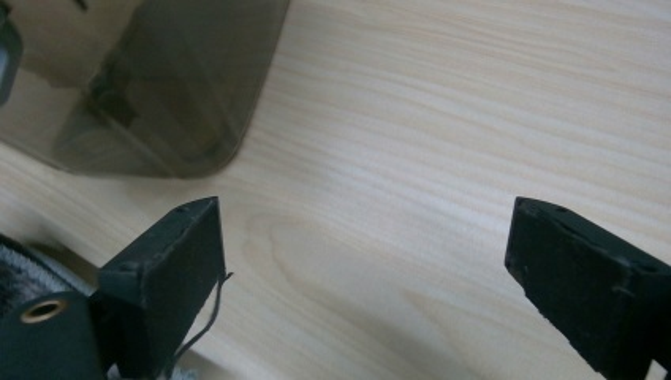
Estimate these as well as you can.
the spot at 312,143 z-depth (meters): 0.194
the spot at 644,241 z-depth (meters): 0.148
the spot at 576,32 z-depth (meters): 0.214
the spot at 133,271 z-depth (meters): 0.060
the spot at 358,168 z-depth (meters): 0.183
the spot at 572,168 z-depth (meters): 0.170
